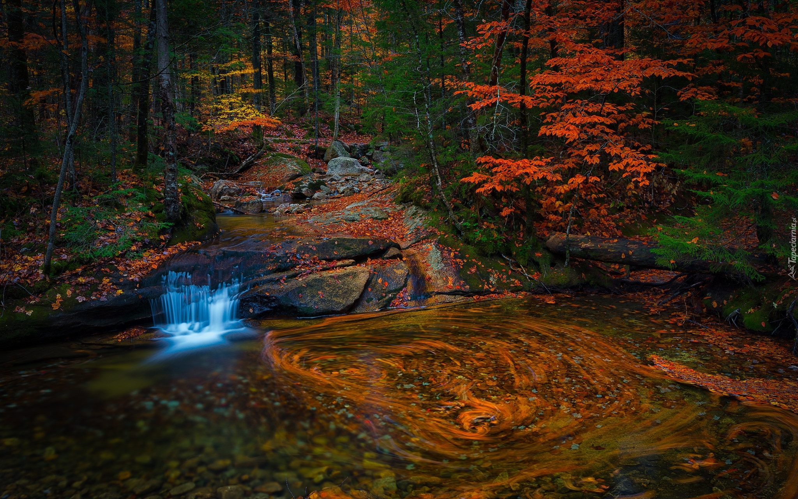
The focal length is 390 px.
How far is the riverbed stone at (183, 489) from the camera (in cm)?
353.5
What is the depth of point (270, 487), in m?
3.537
